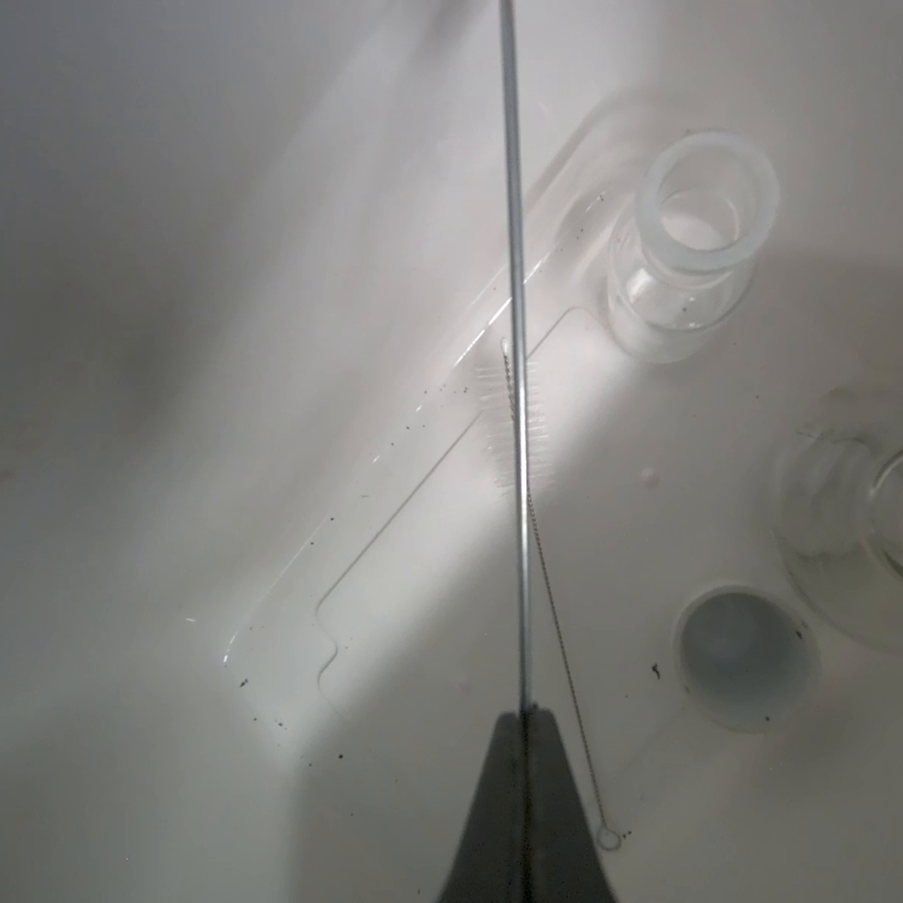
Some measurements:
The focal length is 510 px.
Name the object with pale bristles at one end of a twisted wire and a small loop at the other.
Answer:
A thin wire cleaning brush
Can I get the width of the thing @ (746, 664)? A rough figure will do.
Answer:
It measures about 5cm.
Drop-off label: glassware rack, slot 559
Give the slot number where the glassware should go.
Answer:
Slot 559
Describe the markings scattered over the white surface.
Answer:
Small dark specks are scattered across the white surface.
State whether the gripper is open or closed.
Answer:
The gripper is closed, with its dark jaws together around a thin metal rod.
